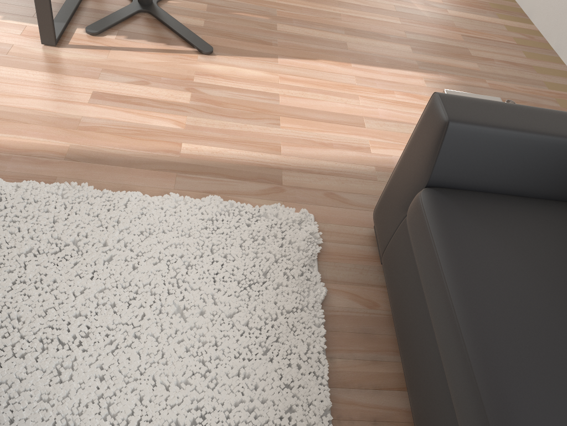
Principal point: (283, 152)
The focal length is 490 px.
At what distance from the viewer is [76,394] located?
1.24m

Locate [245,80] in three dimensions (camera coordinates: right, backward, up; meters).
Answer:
(-0.19, -2.40, 0.36)

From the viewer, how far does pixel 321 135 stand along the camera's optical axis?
2.21m

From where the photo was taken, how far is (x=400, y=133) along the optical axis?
2.34 meters

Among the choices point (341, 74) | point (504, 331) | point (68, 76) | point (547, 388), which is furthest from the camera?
point (341, 74)

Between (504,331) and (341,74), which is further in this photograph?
(341,74)

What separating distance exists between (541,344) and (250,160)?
48.3 inches

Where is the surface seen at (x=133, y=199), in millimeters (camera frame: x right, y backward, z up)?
(-528, -1713, -166)

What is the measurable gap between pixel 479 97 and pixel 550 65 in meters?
1.73

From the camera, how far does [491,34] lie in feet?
10.9

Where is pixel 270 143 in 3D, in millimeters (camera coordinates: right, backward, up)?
(-56, -2104, 37)

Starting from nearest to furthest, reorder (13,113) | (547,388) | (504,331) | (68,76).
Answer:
(547,388)
(504,331)
(13,113)
(68,76)

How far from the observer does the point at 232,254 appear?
5.33ft

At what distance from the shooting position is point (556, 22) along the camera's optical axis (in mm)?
3362

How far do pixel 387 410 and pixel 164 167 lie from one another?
1.13 metres

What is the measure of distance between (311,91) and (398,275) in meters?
1.17

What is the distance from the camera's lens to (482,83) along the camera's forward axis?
9.28 feet

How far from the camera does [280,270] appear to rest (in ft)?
5.32

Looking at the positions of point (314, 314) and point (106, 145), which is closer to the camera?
point (314, 314)

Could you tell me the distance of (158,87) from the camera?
223 cm

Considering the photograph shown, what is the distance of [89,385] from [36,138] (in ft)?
3.28

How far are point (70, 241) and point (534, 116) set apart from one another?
1474 mm
